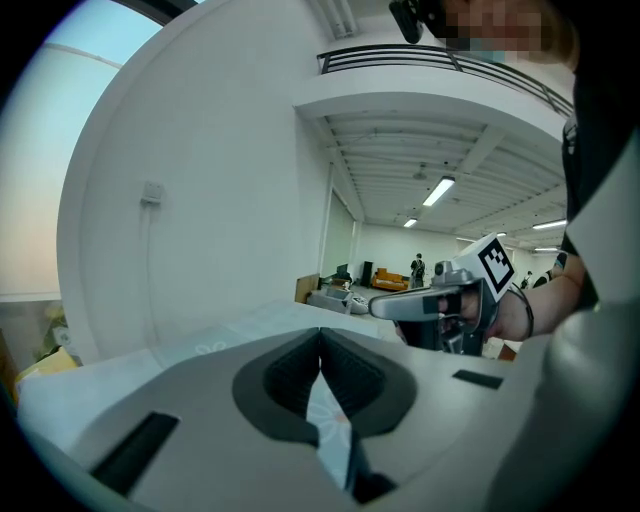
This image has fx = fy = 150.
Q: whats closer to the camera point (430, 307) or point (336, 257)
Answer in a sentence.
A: Between point (430, 307) and point (336, 257), the lens is nearest to point (430, 307).
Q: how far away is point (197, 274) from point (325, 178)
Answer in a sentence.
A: The actual distance between point (325, 178) and point (197, 274) is close to 196 centimetres.
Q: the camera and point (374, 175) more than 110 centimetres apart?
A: yep
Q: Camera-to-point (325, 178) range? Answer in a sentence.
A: The distance between the lens and point (325, 178) is 202 centimetres.
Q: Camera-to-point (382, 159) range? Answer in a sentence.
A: Point (382, 159) sits 206 centimetres from the camera.
